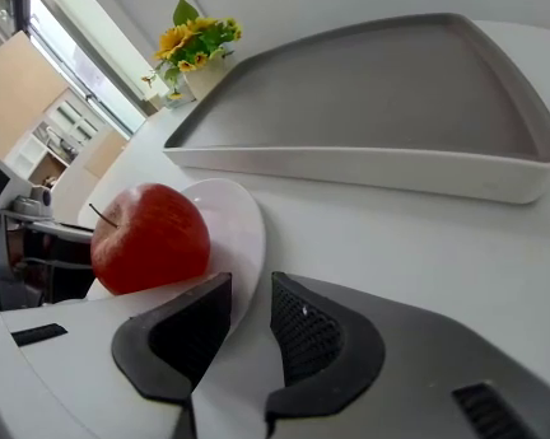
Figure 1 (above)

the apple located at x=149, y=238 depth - 97 mm
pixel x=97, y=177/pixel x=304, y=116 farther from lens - pixel x=97, y=177
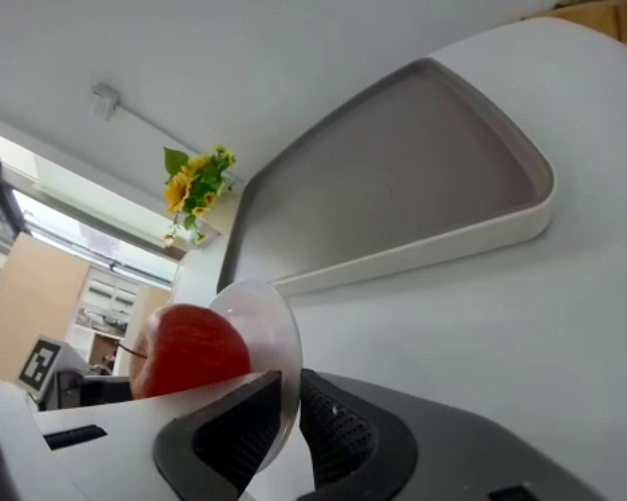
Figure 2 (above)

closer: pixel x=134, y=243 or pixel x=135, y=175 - pixel x=135, y=175
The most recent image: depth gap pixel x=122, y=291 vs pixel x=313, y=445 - 1137 mm
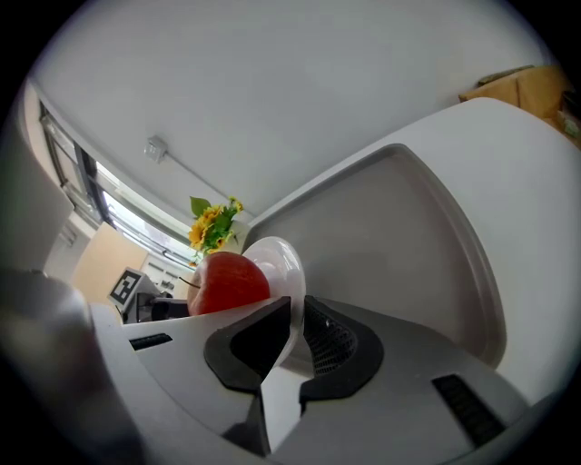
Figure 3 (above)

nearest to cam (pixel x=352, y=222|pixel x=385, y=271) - pixel x=385, y=271
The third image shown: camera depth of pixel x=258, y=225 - 353 mm
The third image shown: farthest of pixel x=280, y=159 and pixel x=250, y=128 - pixel x=280, y=159
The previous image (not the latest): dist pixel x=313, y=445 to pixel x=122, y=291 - 1948 mm
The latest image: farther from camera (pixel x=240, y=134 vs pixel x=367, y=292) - pixel x=240, y=134
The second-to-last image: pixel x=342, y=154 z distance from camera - 249 mm
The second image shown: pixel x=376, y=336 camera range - 142 mm
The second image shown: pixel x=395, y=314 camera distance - 140 mm
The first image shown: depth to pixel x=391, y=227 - 105 mm
